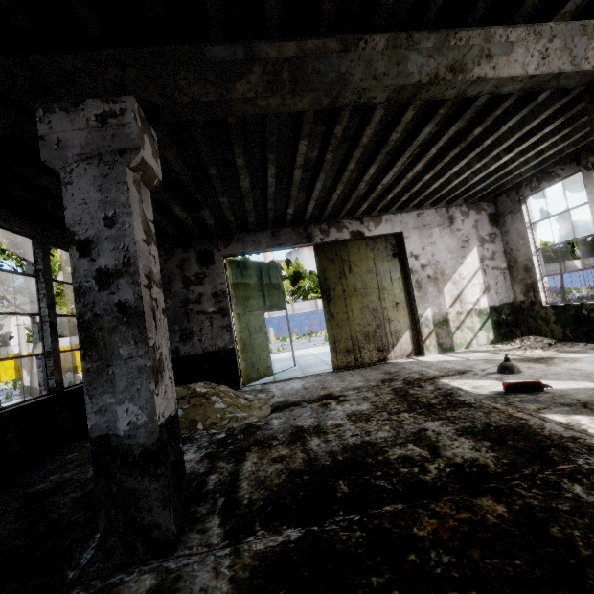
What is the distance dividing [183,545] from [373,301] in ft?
26.1

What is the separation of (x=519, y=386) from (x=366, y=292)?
5106 millimetres

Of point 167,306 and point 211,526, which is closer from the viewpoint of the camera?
point 211,526

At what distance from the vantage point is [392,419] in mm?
4655

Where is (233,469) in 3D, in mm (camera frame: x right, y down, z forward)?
(-790, 2157, 3816)

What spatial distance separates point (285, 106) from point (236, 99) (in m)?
0.52

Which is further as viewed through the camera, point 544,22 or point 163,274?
point 163,274

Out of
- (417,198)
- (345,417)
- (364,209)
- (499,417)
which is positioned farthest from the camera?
(364,209)

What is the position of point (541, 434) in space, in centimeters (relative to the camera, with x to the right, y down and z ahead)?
(279, 157, 347)

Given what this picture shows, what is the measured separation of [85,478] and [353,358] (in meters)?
6.89

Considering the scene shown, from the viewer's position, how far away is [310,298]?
44116mm

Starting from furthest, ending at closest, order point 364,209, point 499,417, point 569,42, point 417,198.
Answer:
point 364,209
point 417,198
point 499,417
point 569,42

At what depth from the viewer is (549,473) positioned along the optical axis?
9.02 ft

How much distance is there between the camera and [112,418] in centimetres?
252

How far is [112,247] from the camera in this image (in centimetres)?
264

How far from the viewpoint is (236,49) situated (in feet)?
9.36

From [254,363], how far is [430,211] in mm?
7299

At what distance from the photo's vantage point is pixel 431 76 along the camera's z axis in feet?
10.4

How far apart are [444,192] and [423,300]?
10.3 ft

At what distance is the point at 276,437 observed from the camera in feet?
15.3

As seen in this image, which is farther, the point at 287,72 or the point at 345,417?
the point at 345,417

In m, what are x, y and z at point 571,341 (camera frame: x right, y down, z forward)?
(7.18, 1.17, 7.98)

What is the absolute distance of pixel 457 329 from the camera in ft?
30.8
